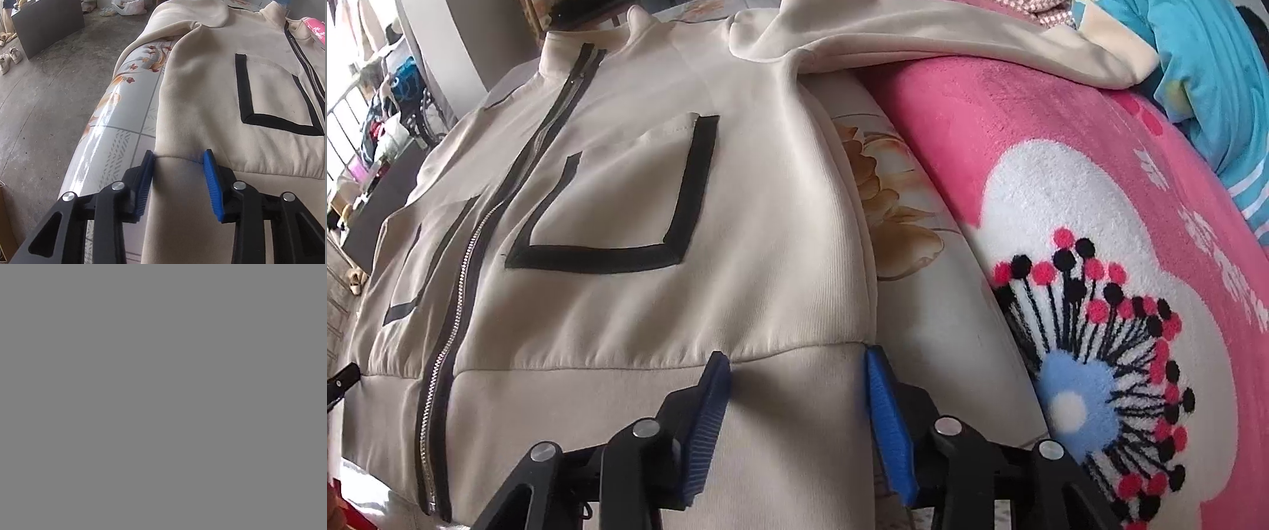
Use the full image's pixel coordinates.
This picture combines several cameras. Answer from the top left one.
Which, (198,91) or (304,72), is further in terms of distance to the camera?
(304,72)

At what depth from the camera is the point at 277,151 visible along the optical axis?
0.13 meters

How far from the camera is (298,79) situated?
199 mm

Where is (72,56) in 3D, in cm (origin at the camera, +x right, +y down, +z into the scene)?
(-60.0, -46.6, 90.5)

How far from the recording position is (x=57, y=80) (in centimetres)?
80.5

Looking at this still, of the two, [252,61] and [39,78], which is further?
[39,78]

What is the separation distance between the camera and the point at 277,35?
0.28 metres

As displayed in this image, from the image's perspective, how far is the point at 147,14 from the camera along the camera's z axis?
1226 millimetres

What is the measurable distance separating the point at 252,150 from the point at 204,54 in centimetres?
13.4

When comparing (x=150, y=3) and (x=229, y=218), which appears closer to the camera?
(x=229, y=218)

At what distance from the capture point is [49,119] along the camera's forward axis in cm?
69.3

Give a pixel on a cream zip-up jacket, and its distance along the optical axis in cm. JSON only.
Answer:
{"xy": [274, 103], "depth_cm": 16.1}

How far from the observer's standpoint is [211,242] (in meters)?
0.10

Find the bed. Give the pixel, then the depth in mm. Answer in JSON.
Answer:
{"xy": [123, 114], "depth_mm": 156}

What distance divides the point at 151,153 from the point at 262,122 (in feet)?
0.39

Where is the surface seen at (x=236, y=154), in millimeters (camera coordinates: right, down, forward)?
(64, 21, 137)

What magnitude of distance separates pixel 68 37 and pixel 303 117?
4.799 ft

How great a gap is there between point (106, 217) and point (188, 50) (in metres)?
0.19

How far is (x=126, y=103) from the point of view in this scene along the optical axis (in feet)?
0.53
